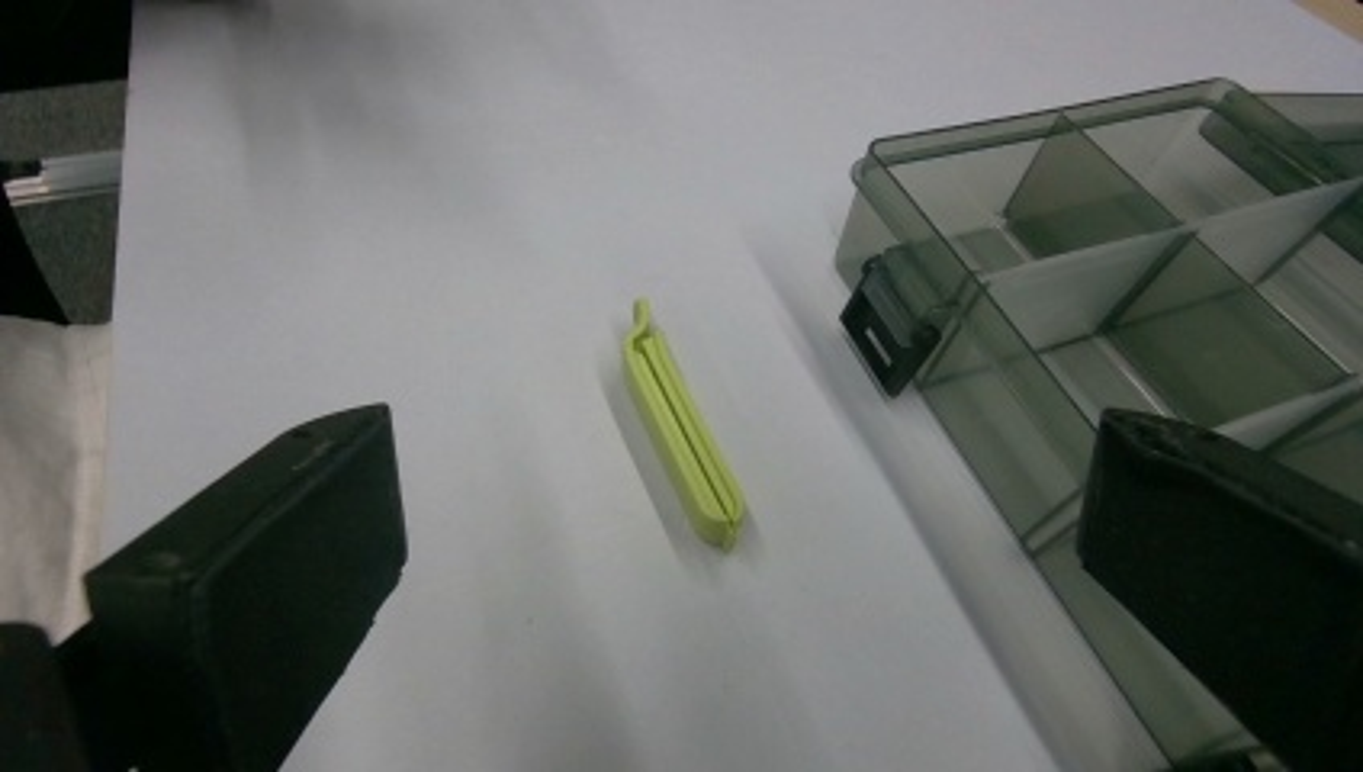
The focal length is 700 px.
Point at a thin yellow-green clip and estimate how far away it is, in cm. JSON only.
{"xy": [699, 471], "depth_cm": 15.3}
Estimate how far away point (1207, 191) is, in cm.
22.5
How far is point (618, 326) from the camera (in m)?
0.189
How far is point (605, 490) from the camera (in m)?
0.161
